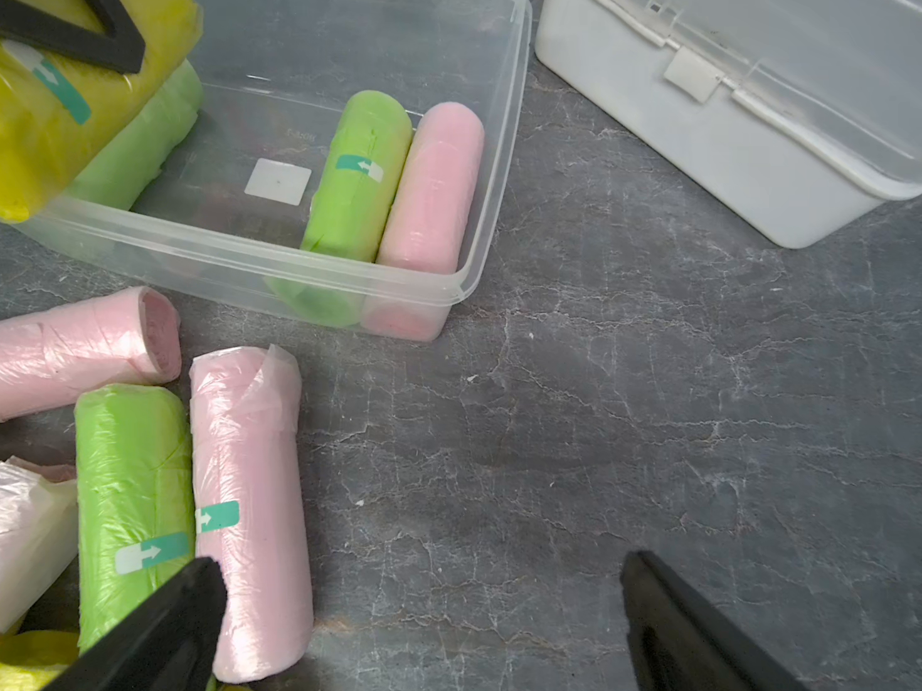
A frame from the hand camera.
<question>Stitching this image onto the left end of a panorama, would the green roll seen at 132,423 sit nearer the stitch line than the far edge?</question>
<answer>no</answer>
<question>Which way must the camera pan, right or left, for the storage box seen at 296,47 to arrive at the middle of the frame?</question>
<answer>left</answer>
<question>Is the pixel column number of the storage box seen at 296,47 lower than that of the image's centre column?</question>
<answer>yes</answer>
<question>Suppose the green roll seen at 132,423 and a cup placed at the exact middle of the image trade positions. Which way does the green roll seen at 132,423 travel, left or right?</question>
<answer>right</answer>
